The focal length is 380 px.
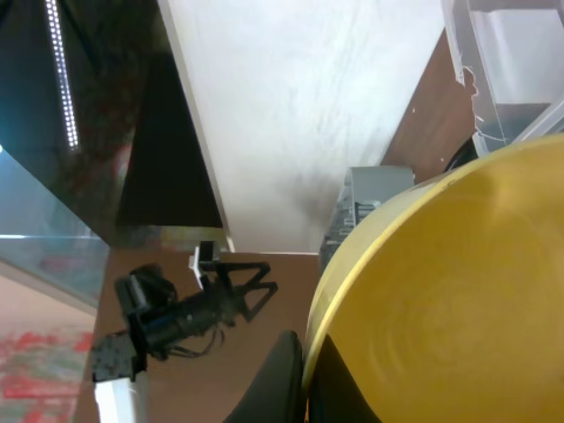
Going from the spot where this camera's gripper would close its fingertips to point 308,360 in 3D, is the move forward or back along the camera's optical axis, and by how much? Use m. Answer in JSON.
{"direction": "back", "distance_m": 0.019}

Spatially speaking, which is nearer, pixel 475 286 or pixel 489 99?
pixel 475 286

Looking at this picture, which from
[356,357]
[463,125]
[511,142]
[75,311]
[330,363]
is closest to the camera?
[330,363]

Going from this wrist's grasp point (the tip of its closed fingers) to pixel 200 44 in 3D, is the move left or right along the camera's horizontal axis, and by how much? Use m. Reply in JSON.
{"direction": "left", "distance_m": 0.121}

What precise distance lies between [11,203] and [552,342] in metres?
1.65

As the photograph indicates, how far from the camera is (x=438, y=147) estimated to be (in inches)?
20.12

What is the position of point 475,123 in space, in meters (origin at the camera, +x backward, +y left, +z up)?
(-0.218, -0.114, 0.052)

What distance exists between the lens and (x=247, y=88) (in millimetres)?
624

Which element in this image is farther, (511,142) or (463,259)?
(511,142)

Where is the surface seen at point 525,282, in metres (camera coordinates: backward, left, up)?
(-0.131, -0.088, -0.026)

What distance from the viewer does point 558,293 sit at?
0.13m

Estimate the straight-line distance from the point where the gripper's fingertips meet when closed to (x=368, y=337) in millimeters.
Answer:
41

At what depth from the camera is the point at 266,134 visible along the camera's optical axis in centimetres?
73.2

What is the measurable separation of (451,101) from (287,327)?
90.3 cm

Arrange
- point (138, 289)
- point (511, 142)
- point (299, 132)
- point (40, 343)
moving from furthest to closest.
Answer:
1. point (40, 343)
2. point (299, 132)
3. point (138, 289)
4. point (511, 142)

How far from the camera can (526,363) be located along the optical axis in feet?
0.45

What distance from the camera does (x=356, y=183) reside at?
0.60 meters

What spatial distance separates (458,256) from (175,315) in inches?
20.11

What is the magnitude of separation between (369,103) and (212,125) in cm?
28.8

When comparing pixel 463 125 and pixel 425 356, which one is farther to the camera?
pixel 463 125

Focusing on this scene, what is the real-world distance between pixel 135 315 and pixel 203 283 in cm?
10.7

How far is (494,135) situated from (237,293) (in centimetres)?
42.5

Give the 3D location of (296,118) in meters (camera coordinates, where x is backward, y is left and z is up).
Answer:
(-0.685, -0.027, 0.168)

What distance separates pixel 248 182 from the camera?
0.90 meters

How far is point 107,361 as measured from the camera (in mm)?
544

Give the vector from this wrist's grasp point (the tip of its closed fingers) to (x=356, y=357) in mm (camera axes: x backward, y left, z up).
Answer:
(-32, -20, -15)

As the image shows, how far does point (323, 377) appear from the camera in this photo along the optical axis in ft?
0.22
